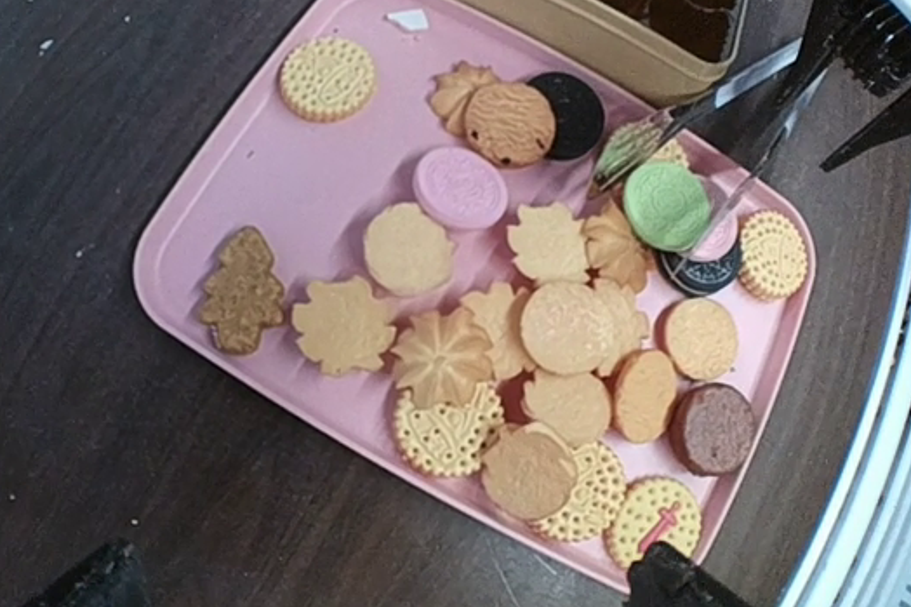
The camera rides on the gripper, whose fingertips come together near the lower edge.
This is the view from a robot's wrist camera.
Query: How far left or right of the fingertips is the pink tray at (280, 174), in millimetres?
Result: left by 52
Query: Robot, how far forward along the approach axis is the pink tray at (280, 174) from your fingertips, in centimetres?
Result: 20.8
